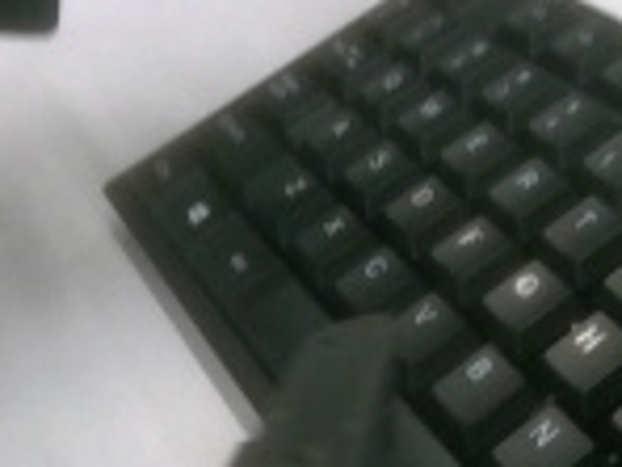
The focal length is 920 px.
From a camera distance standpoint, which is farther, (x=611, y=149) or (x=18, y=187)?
(x=18, y=187)

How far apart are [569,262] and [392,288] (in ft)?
0.120

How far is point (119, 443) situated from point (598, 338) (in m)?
0.112

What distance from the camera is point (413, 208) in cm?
20.1

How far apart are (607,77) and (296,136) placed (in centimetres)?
7.8

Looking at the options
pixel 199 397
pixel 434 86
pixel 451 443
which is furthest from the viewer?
pixel 434 86

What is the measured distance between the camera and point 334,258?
0.659 ft

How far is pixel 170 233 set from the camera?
0.231 meters

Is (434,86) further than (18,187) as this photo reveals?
No

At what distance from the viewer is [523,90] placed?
21.4cm

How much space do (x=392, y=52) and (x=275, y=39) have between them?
0.233 feet

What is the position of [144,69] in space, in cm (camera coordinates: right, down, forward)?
(-5.3, -5.4, 32.5)

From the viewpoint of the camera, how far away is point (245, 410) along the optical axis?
20.5 centimetres

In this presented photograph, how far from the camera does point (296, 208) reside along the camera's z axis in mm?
218

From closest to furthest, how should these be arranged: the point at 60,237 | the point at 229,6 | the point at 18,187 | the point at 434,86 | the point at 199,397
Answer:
the point at 199,397, the point at 434,86, the point at 60,237, the point at 18,187, the point at 229,6

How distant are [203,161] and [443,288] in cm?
8.5

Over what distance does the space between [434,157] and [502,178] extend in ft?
0.060

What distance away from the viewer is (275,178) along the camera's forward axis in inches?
8.98

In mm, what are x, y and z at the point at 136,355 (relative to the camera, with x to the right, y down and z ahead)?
(-41, 30, 230)

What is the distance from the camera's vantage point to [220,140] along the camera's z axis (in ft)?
0.812

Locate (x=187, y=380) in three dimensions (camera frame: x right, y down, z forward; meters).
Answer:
(-0.028, 0.035, 0.218)

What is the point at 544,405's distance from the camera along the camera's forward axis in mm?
156

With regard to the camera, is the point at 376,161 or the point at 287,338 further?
the point at 376,161
